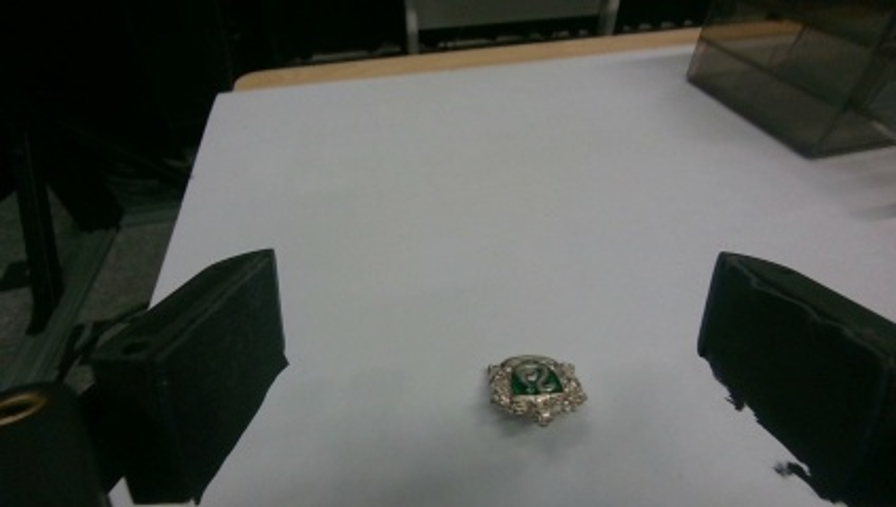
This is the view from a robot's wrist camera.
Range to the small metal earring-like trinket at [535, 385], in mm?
168

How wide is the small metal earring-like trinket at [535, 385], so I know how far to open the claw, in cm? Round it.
3

